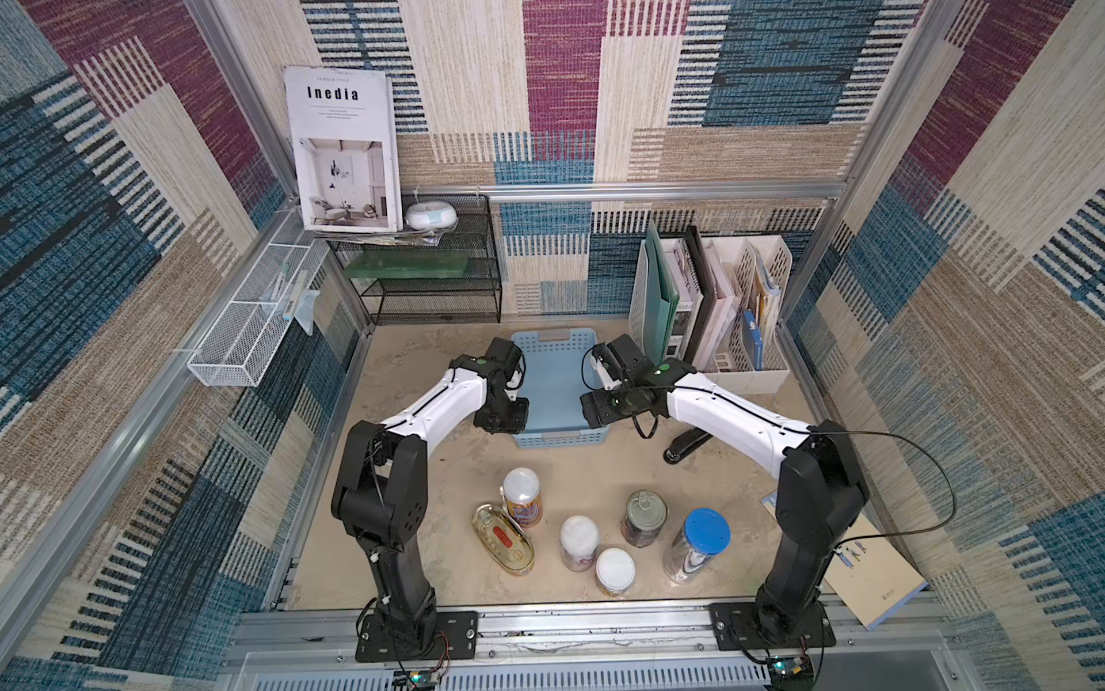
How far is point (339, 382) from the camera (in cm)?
114.0
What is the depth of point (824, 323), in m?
1.089
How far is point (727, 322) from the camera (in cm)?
94.7
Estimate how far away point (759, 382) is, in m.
1.025
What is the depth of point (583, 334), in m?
1.096
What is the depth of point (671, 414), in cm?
63.5
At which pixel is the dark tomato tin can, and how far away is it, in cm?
(646, 513), 78.4 cm
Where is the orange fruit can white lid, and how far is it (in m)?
(616, 567), 0.759 m
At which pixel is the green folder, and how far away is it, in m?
(661, 299), 0.831 m
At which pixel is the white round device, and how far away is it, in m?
(423, 215), 0.884 m
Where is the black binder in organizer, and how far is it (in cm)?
(695, 241), 93.9 cm
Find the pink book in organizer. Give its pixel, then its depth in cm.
(717, 338), 99.3 cm
